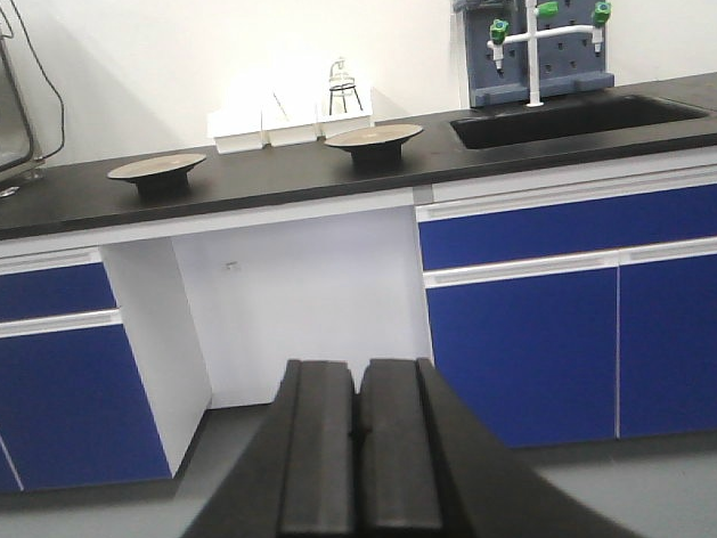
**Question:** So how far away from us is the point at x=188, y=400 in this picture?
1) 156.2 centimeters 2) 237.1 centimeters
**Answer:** 1

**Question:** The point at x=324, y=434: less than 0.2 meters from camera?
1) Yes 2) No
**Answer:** 1

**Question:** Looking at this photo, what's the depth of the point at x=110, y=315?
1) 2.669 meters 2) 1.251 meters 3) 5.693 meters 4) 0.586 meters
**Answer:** 2

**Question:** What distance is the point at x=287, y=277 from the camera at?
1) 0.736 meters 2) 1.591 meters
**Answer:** 2

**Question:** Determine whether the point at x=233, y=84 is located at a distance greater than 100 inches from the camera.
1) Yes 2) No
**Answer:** 2

